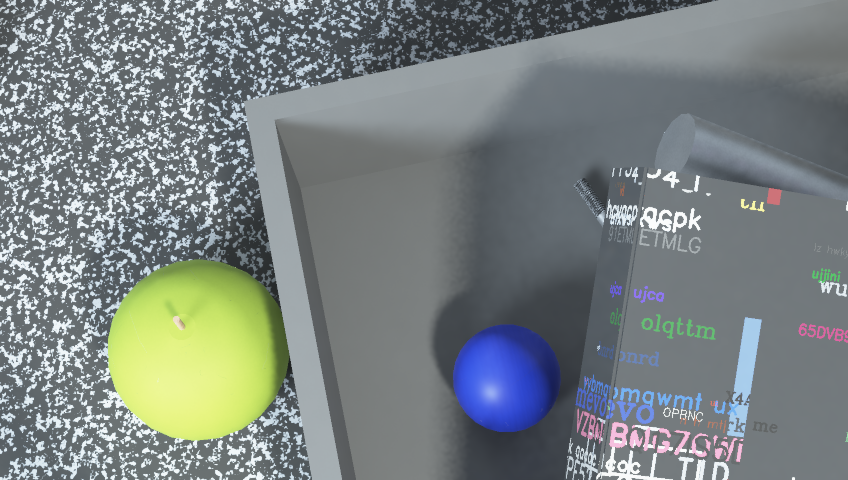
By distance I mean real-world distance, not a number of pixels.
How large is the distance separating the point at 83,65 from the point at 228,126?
0.072m

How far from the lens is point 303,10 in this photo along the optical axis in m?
0.683

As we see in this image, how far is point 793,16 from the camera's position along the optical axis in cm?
59.3

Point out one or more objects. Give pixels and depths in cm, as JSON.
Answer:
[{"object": "ball", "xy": [506, 378], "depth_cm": 57.9}]

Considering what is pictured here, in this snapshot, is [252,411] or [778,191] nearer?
[778,191]

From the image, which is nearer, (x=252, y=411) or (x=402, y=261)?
(x=252, y=411)

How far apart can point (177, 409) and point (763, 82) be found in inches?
10.82

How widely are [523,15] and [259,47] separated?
11.6 cm

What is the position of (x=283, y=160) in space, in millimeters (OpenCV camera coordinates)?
(-53, -30, 586)

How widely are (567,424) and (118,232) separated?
20.4 cm

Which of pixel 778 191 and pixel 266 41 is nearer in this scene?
pixel 778 191

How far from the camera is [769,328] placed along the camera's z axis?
0.488 m

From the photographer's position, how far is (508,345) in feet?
1.916

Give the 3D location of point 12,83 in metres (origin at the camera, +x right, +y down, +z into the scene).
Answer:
(-0.180, -0.068, 0.680)

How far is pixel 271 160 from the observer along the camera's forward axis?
58.0 centimetres

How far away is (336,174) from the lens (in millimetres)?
647

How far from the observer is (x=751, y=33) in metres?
0.599

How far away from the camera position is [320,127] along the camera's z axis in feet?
1.968
